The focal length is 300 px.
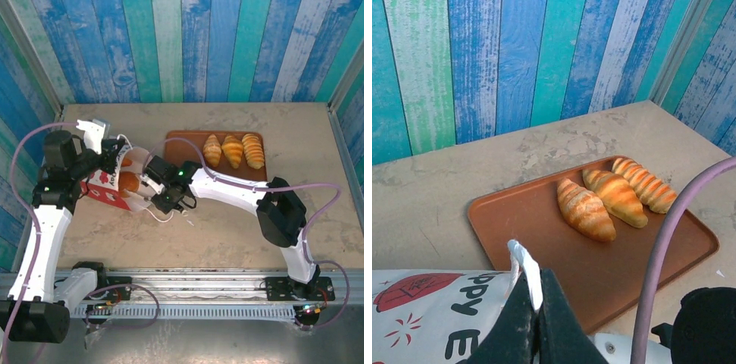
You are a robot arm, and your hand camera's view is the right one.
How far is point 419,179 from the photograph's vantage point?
52.0 centimetres

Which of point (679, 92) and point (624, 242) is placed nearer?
point (624, 242)

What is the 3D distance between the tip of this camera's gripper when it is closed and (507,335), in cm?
3.8

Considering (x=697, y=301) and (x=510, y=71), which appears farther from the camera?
(x=510, y=71)

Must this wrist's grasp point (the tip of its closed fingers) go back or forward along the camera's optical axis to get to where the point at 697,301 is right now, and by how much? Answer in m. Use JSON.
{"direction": "forward", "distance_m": 0.055}

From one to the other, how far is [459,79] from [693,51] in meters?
0.655

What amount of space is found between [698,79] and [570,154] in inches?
18.58

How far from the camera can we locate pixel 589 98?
2.605ft

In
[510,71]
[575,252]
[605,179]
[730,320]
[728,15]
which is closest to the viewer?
[730,320]

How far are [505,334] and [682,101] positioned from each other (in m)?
0.973

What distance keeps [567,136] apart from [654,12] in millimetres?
375

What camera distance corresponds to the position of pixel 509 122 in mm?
684

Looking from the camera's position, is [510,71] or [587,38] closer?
[510,71]

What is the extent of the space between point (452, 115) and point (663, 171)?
18.46 inches

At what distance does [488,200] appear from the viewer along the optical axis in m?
0.510

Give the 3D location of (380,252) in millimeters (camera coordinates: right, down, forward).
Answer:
(-250, 102, 408)

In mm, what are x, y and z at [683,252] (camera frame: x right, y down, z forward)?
(219, 120, 514)

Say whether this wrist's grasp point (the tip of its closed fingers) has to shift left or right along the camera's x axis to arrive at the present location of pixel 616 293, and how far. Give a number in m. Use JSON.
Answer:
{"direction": "right", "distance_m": 0.096}

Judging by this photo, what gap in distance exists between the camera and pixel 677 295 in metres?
0.457

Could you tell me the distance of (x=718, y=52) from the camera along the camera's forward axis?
2.579 ft

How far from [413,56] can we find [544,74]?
0.925ft

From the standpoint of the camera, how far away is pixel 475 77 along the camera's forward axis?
0.562 m

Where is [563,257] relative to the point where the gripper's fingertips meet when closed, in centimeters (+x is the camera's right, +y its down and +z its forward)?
(2.0, 8.4, 36.5)

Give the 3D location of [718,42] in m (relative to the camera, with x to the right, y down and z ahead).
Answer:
(0.421, -0.356, 0.779)

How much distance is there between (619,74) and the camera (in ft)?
2.644

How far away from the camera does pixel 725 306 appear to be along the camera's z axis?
13.8 cm

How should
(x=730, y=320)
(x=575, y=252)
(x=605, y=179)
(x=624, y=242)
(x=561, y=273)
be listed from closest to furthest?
(x=730, y=320) → (x=561, y=273) → (x=575, y=252) → (x=624, y=242) → (x=605, y=179)
